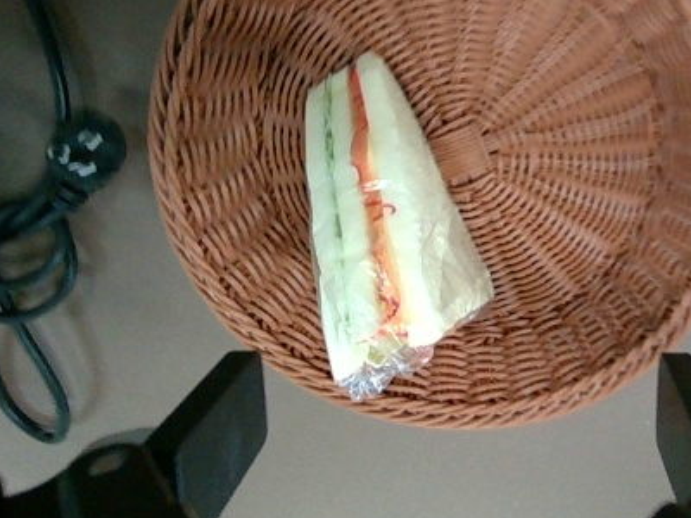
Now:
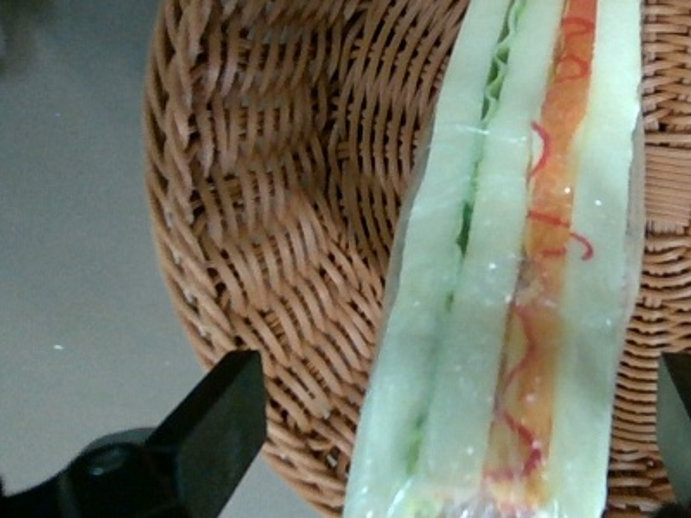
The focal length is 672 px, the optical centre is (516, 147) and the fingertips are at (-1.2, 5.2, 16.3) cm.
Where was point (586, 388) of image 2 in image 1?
[410, 270]
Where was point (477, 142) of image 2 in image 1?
[330, 183]
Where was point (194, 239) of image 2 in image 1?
[207, 264]
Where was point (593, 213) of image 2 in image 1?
[391, 192]
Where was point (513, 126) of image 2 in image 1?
[344, 167]
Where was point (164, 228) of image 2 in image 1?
[190, 264]
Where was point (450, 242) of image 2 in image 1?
[332, 236]
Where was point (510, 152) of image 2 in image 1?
[346, 181]
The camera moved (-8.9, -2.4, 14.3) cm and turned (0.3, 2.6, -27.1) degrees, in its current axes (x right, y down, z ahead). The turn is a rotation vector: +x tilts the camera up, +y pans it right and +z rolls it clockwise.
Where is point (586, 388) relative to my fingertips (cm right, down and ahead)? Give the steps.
Same point in image 1: (410, 270)
Lens distortion: small
Corrected for the turn = (410, 270) rotated by (-0.3, -2.6, 27.1) degrees = (334, 205)
Shift in x = 334 - 586 = -252 px
Pixels from centre = 334 - 516 = -182 px
Depth = (focal length * move right - pixels from centre * move ahead) / shift = (672 * (-8.9) - (-182) * 14.3) / (-252) = (-5980.8 - (-2602.6)) / (-252) = -3378.2 / (-252) = 13.4 cm
Right of the camera = (x - centre x) * depth / focal length = (586 - 516) * 13.4 / 672 = 1.4 cm
Down from the camera = (y - centre y) * depth / focal length = (388 - 147) * 13.4 / 672 = 4.8 cm
From the fingertips = (right, down, depth) - fingertips = (1.4, 4.8, 13.4) - (-1.2, 5.2, 16.3) = (2.6, -0.4, -2.9) cm
Between the fingers? maybe
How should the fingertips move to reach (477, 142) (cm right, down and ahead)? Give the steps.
Same point in image 1: (330, 183)
Lens distortion: small
Corrected for the turn = (330, 183) rotated by (-0.3, -2.6, 27.1) degrees = (301, 90)
Shift in x = 301 - 477 = -176 px
Pixels from centre = 301 - 516 = -215 px
Depth = (focal length * move right - pixels from centre * move ahead) / shift = (672 * (-8.9) - (-215) * 14.3) / (-176) = (-5980.8 - (-3074.5)) / (-176) = -2906.3 / (-176) = 16.5 cm
Right of the camera = (x - centre x) * depth / focal length = (477 - 516) * 16.5 / 672 = -1.0 cm
Down from the camera = (y - centre y) * depth / focal length = (142 - 147) * 16.5 / 672 = -0.1 cm
From the fingertips = (right, down, depth) - fingertips = (-1.0, -0.1, 16.5) - (-1.2, 5.2, 16.3) = (0.2, -5.3, 0.2) cm
Between the fingers? no
